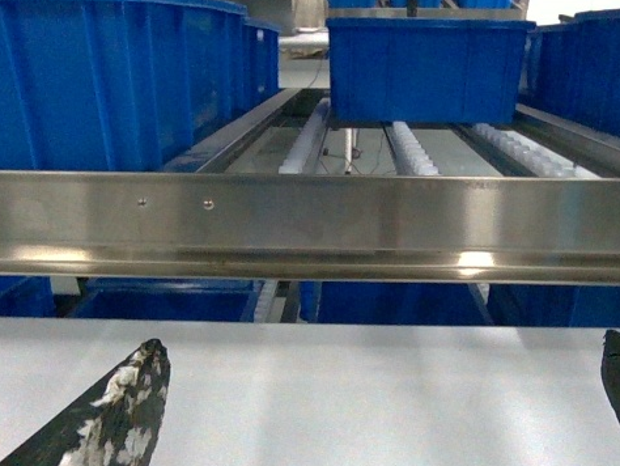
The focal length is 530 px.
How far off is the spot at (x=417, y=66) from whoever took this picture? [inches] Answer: Approximately 34.0 in.
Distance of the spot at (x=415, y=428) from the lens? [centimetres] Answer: About 42.5 cm.
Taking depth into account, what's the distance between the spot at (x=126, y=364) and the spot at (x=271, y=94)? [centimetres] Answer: About 108.9 cm, straight-line.
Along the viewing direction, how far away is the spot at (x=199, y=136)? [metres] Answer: Maybe 0.616 m.
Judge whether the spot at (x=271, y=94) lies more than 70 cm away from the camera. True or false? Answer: true
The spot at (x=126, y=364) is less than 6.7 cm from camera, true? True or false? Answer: false
